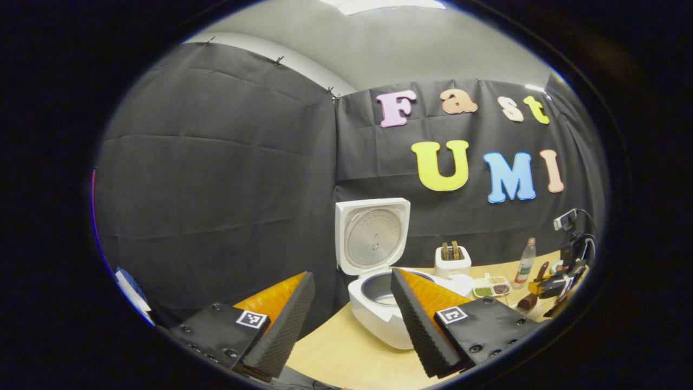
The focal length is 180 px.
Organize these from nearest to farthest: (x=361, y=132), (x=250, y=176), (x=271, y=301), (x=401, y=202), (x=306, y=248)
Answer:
(x=271, y=301) < (x=401, y=202) < (x=250, y=176) < (x=306, y=248) < (x=361, y=132)

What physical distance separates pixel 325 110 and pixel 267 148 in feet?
2.254

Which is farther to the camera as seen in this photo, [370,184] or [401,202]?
[370,184]

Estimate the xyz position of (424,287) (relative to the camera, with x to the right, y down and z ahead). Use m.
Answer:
(0.057, 0.078, 0.106)

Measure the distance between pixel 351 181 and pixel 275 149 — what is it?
55.6 cm

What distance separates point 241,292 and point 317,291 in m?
0.544

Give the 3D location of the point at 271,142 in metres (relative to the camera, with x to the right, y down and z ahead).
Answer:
(-0.421, -0.338, 0.832)

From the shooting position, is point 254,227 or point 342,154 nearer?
point 254,227

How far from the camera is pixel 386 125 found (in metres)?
1.082

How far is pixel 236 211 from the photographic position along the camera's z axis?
0.664m

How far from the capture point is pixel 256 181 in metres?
0.764

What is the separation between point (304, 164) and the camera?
1032 millimetres

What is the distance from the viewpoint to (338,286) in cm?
114.4

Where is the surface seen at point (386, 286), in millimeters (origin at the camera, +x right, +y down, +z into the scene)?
(131, 350, 517)

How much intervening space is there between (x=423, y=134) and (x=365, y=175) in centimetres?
49.1

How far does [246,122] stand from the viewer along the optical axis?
0.687 m

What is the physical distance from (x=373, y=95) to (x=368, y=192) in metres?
0.881

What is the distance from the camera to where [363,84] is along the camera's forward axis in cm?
278.3

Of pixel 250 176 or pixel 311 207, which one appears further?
pixel 311 207

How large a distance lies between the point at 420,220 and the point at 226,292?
3.671 ft

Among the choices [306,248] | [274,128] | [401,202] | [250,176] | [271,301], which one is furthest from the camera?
[306,248]

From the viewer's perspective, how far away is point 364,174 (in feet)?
3.734

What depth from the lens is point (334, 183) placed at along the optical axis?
125.6 centimetres
